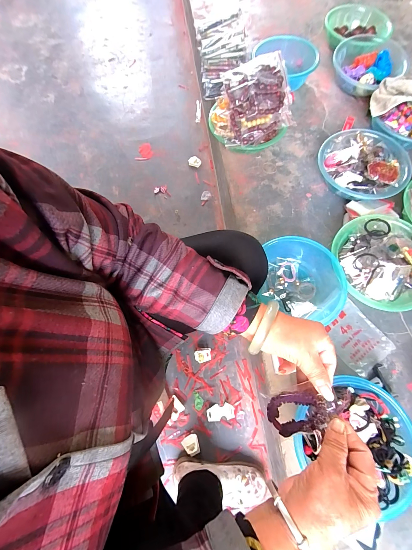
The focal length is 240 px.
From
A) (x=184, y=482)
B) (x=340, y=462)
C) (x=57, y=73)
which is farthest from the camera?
(x=57, y=73)

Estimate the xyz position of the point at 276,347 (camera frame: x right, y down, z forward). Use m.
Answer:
(0.084, 0.087, 0.286)

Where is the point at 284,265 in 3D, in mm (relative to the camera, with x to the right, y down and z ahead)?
(207, -24, 627)

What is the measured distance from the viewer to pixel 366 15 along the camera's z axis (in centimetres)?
88.0

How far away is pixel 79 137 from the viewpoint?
1064mm

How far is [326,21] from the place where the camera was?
2.865 ft

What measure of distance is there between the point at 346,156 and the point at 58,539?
0.85m

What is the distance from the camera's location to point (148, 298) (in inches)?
12.18

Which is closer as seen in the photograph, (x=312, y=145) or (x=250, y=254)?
(x=250, y=254)

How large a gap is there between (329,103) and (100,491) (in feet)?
3.67

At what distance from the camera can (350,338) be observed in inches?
22.76

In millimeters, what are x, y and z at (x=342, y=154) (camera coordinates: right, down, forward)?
(378, -333, 664)

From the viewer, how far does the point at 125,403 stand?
225mm

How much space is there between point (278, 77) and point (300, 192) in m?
0.29

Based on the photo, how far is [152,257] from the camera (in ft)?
0.98

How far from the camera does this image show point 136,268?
0.996 ft

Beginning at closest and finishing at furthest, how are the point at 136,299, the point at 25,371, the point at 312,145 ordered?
the point at 25,371 → the point at 136,299 → the point at 312,145

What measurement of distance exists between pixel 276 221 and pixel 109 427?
628 mm

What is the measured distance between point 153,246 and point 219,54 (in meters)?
0.88

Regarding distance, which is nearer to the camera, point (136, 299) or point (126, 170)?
point (136, 299)

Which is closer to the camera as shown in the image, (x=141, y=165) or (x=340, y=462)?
(x=340, y=462)

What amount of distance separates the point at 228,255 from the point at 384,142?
0.66 meters

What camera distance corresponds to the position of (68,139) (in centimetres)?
107.9
